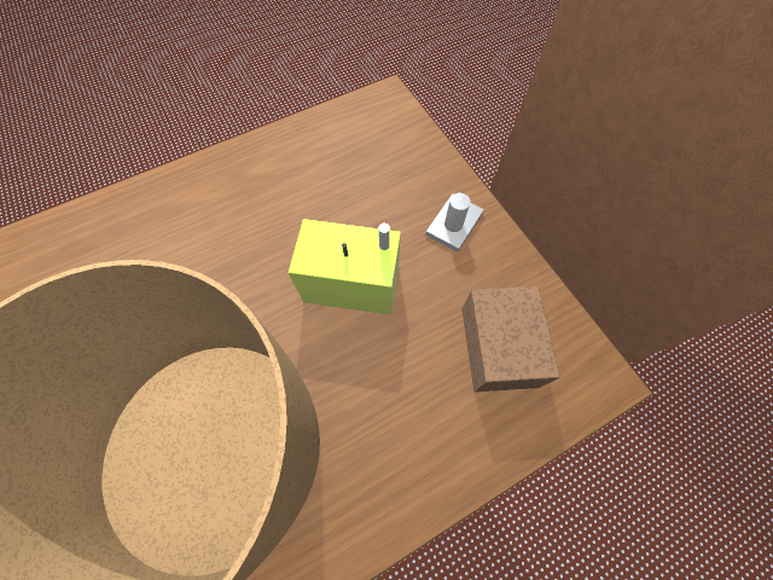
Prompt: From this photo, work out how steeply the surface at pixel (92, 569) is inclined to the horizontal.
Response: 85°

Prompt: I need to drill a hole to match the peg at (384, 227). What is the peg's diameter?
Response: 1 centimeter

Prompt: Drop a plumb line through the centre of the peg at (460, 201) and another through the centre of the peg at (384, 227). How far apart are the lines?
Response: 10 centimeters

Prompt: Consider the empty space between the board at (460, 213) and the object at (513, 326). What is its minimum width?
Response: 7 centimeters

